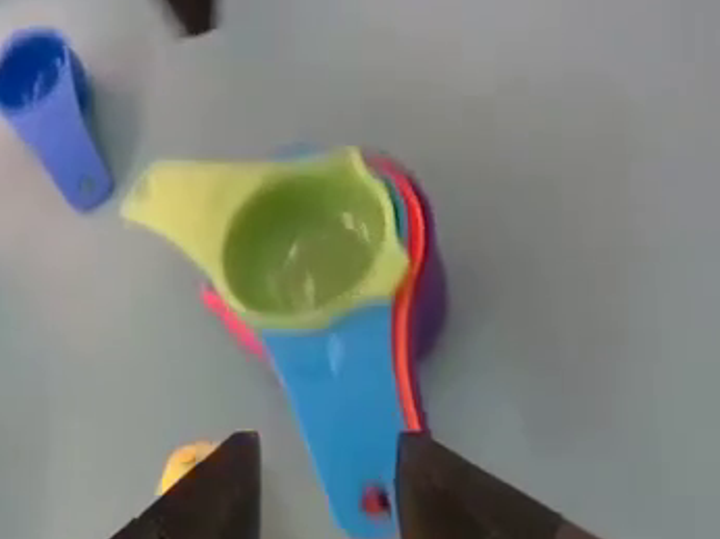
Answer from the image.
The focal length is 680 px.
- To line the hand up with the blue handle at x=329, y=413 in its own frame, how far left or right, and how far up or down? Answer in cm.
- It's 0.8 cm right and 3.5 cm down in the gripper's frame.
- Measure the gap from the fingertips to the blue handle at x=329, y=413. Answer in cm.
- 9.7 cm away.
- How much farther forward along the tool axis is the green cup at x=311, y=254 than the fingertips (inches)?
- About 6.1 in, forward only.
